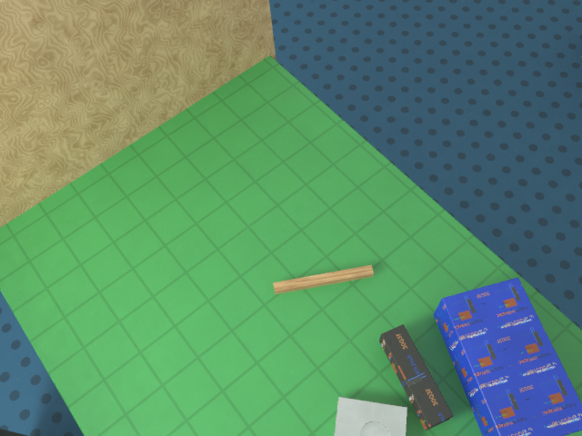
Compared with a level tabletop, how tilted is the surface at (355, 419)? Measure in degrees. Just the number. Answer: 0
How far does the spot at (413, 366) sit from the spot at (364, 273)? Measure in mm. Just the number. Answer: 129
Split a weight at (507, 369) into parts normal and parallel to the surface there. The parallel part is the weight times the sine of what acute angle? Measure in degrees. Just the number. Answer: 0
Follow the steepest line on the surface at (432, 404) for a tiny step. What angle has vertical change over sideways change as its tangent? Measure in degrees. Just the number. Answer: 0
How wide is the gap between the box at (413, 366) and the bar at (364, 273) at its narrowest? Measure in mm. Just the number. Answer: 76
